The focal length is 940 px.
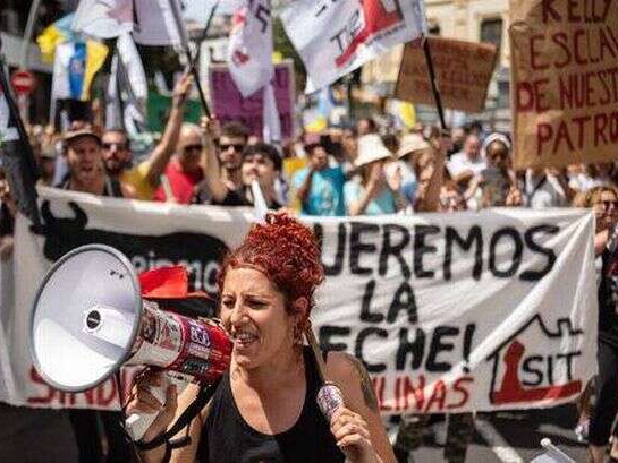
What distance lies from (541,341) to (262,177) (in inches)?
65.8

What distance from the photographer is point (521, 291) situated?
4631mm

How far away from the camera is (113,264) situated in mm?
1970

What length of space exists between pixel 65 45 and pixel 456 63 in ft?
18.7

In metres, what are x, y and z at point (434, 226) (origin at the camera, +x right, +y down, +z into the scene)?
(0.62, -0.02, 4.62)

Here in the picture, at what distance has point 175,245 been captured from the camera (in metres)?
4.56

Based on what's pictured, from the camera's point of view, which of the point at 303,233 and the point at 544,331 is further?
the point at 544,331

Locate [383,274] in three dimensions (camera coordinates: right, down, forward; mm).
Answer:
(365, 210, 4594)

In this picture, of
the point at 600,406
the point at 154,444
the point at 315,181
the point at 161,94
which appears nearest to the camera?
the point at 154,444

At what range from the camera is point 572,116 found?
472 centimetres

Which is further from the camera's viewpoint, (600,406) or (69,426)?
(69,426)

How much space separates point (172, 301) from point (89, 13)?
2424mm

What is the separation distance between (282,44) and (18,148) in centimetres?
3693

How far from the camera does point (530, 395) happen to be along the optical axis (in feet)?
15.2

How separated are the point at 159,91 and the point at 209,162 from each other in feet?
62.9

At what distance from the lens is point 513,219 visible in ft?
15.2

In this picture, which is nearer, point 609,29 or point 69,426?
point 609,29

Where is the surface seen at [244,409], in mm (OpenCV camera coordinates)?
(-144, 396, 2094)

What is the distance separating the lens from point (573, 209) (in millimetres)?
4673

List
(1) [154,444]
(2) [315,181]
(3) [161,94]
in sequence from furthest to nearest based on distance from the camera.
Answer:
1. (3) [161,94]
2. (2) [315,181]
3. (1) [154,444]

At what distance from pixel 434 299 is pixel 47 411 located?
9.28ft

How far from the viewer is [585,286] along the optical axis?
4619 mm

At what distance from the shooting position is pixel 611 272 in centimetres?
459
